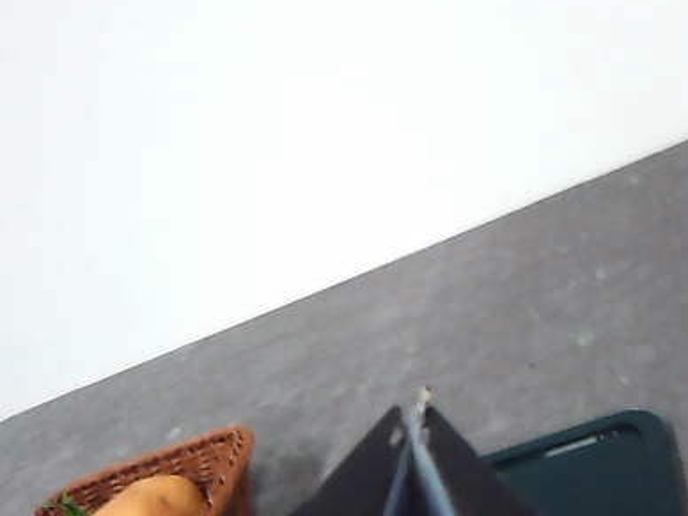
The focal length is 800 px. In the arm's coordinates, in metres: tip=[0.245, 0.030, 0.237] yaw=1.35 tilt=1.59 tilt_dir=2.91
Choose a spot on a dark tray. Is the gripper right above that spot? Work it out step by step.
Dark tray: at (600, 495)
Where the gripper would land: below the image
Offset right in the image ≈ 0.014 m
Offset up in the image ≈ 0.234 m
Image right, in the arm's axes = (cos(yaw), sin(yaw)) = (cos(1.35), sin(1.35)) = (0.219, 0.976)
Image up, in the arm's axes = (-sin(yaw), cos(yaw)) = (-0.976, 0.219)
Move = offset right × image right + offset up × image up = 0.014 × (0.219, 0.976) + 0.234 × (-0.976, 0.219) = (-0.225, 0.065) m
New position = tip + move = (0.245, 0.030) + (-0.225, 0.065) = (0.020, 0.095) m
Distance to move = √((-0.225)² + 0.065²) = 0.234 m
Lined up (within 0.02 m)? 0.234 ≥ 0.02, so no
